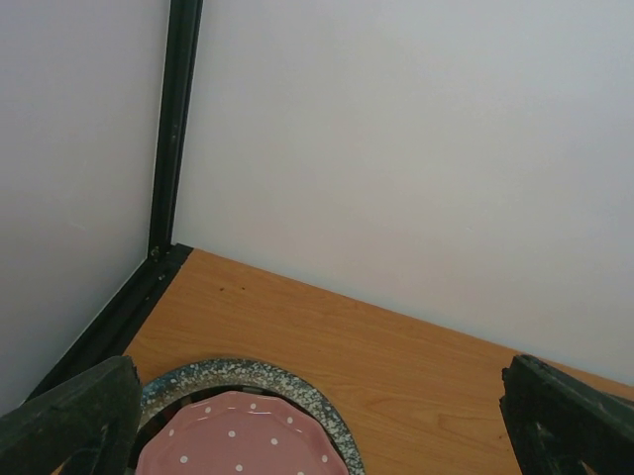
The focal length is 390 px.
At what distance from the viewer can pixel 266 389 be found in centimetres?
47.3

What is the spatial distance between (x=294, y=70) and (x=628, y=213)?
0.526 meters

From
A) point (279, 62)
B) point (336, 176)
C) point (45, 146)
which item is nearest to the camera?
point (45, 146)

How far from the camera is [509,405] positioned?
9.1 centimetres

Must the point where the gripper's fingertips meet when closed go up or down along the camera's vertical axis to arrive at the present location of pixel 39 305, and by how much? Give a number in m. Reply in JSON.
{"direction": "down", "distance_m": 0.034}

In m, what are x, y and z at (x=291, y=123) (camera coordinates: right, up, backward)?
(-0.032, 0.165, -0.552)

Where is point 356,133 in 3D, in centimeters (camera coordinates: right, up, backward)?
(6.0, 15.0, -54.9)

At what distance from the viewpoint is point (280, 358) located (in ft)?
1.736

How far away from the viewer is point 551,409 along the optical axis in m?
0.075

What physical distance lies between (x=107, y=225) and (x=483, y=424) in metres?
0.579

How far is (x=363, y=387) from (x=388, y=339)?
116 mm

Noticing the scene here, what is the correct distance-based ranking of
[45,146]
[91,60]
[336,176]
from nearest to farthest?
[45,146] < [91,60] < [336,176]

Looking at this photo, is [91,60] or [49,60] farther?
[91,60]

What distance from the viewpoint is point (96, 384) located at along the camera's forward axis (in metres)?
0.077

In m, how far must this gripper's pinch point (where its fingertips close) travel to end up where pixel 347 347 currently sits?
0.507

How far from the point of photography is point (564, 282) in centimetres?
63.5

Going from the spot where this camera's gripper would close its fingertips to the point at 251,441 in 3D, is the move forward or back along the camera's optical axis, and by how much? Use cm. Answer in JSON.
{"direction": "forward", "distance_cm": 29.0}

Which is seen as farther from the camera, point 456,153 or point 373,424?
point 456,153

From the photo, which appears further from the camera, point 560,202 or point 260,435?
point 560,202

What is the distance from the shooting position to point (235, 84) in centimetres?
53.3

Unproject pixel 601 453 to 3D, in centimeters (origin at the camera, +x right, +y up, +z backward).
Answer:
(4.7, -3.5, -6.3)

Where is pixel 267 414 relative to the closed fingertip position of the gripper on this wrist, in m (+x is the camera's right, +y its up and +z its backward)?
(-0.050, -0.153, -0.317)

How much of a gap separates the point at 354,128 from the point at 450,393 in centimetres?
41.4

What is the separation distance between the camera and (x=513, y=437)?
89 mm

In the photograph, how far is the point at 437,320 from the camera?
70.2 centimetres

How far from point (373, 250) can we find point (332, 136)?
0.203m

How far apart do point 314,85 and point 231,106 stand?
122mm
